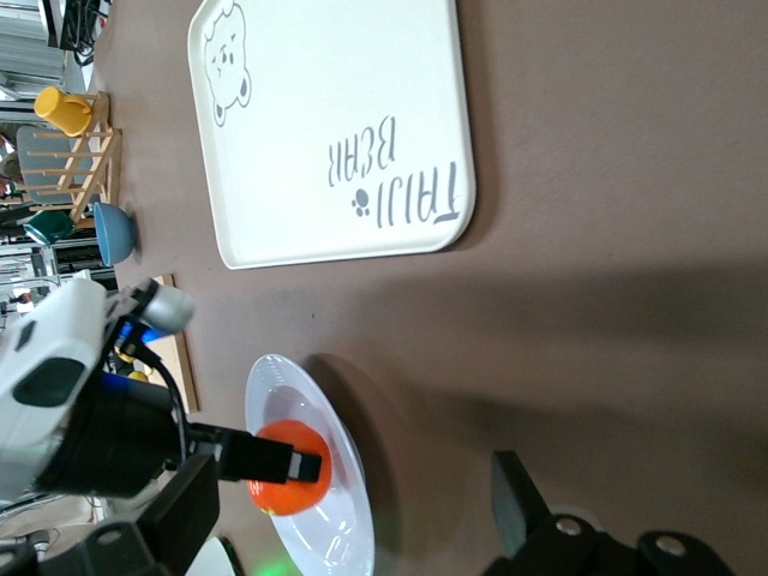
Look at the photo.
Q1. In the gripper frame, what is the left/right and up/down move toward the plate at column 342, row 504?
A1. You'd move 2.5 cm to the left and 15.2 cm down.

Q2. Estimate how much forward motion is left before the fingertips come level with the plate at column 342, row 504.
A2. The plate at column 342, row 504: 22.0 cm.

